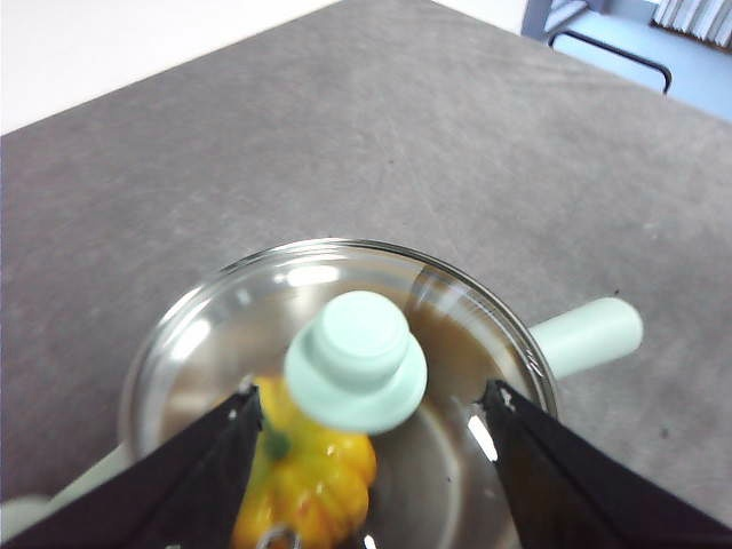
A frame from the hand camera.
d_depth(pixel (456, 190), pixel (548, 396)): 30.9 cm
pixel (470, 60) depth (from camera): 68.9 cm
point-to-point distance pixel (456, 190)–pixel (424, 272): 28.7 cm
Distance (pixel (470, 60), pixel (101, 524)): 71.5 cm
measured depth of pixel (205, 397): 20.8 cm
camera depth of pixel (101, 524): 7.1 cm
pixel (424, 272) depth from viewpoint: 24.0 cm
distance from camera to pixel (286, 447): 21.5 cm
